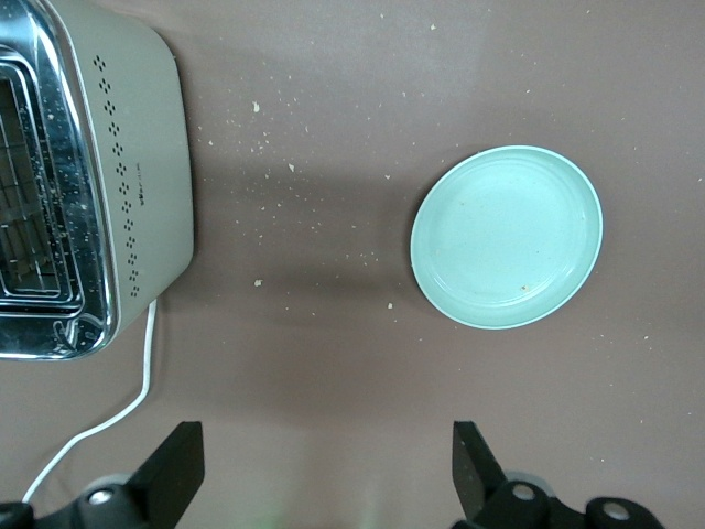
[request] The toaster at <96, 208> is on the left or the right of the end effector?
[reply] left
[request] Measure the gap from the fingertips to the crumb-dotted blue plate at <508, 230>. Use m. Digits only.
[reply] 0.357
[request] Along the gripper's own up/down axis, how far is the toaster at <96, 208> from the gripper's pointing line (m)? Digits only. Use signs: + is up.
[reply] 0.091
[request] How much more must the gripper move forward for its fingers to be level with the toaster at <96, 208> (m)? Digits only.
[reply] 0.113
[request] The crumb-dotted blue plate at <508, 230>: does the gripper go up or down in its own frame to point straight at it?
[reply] up
